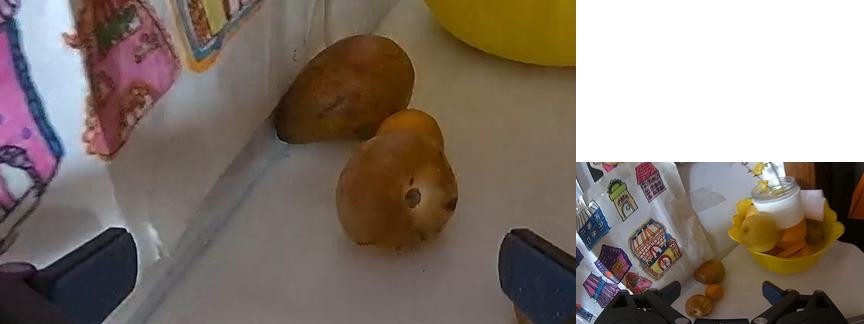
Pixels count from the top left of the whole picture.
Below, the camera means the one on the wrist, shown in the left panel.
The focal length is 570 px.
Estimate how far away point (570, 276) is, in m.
0.098
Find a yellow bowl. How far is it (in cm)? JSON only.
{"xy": [538, 1], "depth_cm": 29.6}
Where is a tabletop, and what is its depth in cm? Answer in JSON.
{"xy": [543, 146], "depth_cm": 27.9}
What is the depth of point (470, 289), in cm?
20.6
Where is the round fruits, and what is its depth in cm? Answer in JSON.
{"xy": [396, 189], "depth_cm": 21.0}
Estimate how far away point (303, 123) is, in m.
0.274
